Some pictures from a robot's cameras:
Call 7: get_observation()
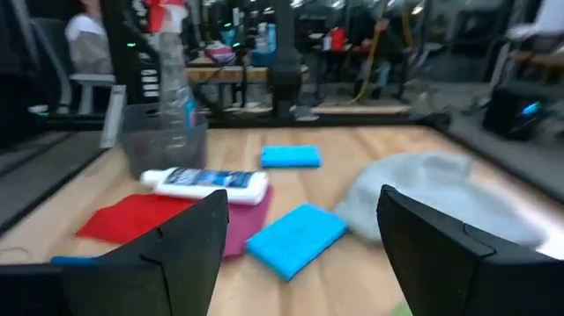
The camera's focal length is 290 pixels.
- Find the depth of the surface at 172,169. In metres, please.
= 0.435
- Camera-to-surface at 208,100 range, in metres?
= 0.684
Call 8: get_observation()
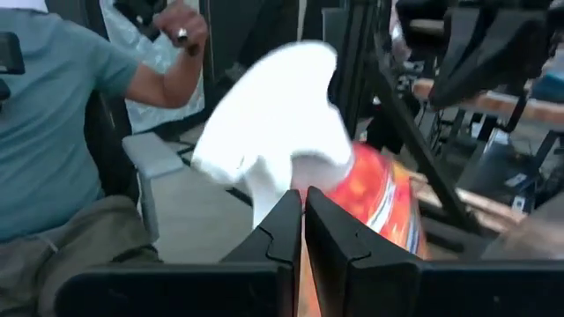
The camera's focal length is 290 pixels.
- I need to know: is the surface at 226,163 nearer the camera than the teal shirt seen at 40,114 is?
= Yes
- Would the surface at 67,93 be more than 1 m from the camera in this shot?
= No
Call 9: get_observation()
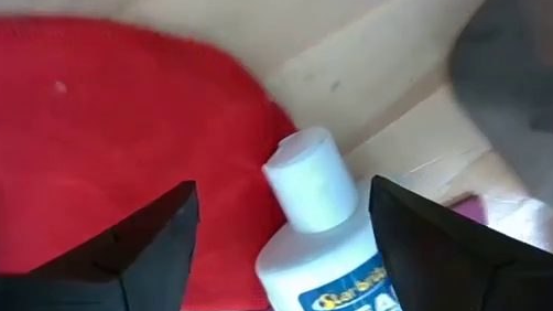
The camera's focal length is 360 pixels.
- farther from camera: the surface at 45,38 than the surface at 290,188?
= No
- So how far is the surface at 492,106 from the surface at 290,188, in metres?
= 0.094
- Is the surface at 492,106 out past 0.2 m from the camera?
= No
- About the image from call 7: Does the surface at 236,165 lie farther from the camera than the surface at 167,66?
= Yes
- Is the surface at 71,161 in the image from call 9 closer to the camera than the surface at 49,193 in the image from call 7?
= Yes
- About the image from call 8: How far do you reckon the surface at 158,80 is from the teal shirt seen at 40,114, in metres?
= 0.275
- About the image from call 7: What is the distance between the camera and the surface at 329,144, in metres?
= 0.615
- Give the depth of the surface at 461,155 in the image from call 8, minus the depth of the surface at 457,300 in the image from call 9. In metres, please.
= 2.099
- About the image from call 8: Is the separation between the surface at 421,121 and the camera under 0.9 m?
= No
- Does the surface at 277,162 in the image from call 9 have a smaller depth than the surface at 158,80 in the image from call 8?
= Yes
